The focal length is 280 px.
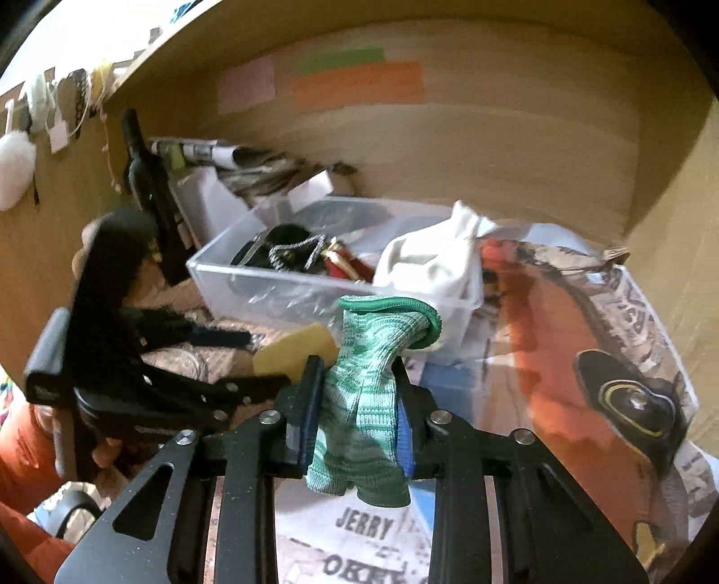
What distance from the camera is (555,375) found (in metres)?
0.180

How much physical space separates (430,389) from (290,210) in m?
0.300

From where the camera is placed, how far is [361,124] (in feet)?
1.119

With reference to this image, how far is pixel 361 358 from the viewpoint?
0.110 metres

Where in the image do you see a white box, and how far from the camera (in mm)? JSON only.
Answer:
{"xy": [202, 202], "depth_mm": 342}

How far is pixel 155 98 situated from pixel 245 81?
0.615 ft

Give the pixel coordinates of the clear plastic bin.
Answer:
[288,287]

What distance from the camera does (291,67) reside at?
1.022 feet

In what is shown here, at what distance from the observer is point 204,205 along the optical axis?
13.52 inches

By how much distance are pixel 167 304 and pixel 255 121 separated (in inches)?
13.32

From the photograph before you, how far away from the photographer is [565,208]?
0.280 m

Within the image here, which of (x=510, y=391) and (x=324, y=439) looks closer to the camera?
(x=324, y=439)

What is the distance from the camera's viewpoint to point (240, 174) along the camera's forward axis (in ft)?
1.128

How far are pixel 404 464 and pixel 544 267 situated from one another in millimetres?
370

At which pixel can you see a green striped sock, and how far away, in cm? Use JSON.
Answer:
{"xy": [364, 386], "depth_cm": 9.5}

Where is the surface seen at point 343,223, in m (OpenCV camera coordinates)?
(-0.012, -0.098, 0.357)

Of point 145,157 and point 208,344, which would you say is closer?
point 208,344

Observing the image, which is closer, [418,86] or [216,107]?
[418,86]

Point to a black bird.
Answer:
(625, 400)

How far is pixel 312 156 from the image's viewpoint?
1.319 ft

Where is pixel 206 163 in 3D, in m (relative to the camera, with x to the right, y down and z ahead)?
(-0.215, -0.197, 0.331)
